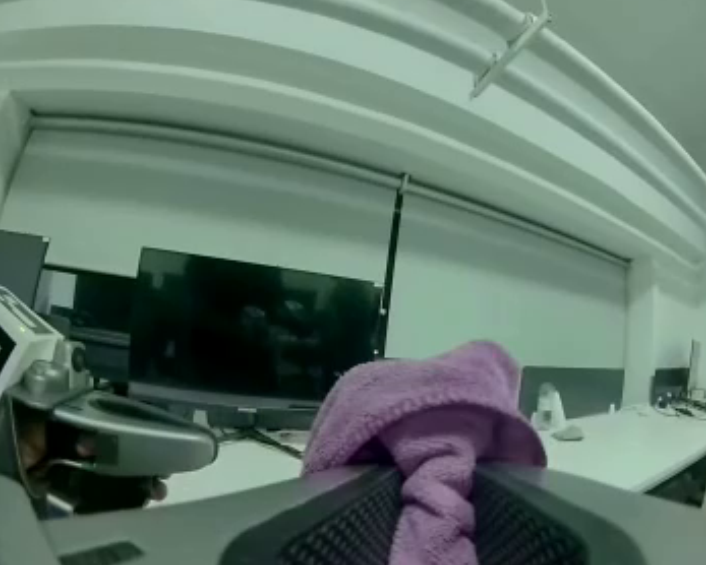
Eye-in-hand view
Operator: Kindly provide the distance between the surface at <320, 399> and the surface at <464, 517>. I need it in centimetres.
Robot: Approximately 72.6 cm.
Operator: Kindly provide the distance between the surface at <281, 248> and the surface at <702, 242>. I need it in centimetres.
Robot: Approximately 312.2 cm.
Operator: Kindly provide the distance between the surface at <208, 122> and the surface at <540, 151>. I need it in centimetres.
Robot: Approximately 139.0 cm.
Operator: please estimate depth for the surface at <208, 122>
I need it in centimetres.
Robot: Approximately 111.4 cm.
